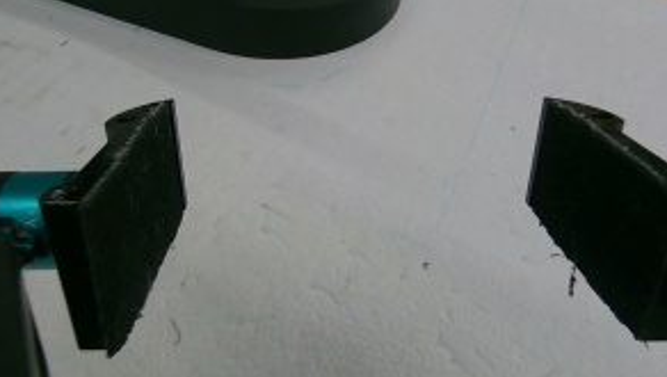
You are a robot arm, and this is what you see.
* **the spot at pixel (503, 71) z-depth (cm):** 25.8
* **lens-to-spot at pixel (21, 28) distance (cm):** 25.5
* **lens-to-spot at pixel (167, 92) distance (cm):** 23.2
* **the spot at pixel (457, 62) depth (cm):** 26.0
